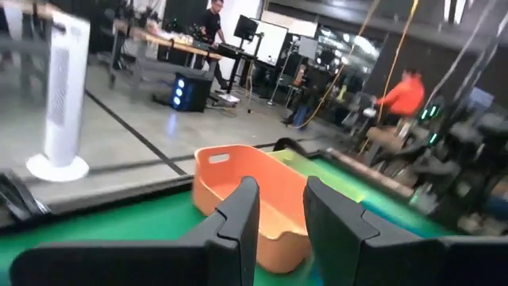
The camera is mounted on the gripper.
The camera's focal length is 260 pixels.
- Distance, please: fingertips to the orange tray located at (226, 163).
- 33.6 cm away.
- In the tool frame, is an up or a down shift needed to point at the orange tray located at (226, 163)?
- It's down.
